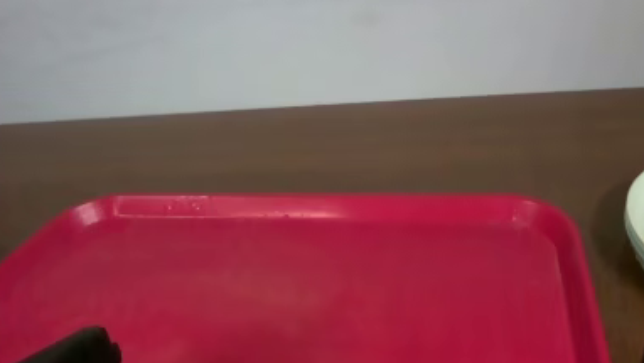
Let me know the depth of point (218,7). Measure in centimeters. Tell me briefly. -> Point (218,7) is at a depth of 60.4 cm.
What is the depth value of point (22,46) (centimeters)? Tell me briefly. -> From the viewpoint of this photo, point (22,46) is 67.6 cm away.
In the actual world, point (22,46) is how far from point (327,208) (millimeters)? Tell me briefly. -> The distance of point (22,46) from point (327,208) is about 467 mm.
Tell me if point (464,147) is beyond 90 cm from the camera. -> No
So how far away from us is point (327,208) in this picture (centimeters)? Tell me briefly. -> The distance from the camera to point (327,208) is 44.0 cm.
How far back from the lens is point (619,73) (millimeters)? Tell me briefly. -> Point (619,73) lies at roughly 557 mm from the camera.
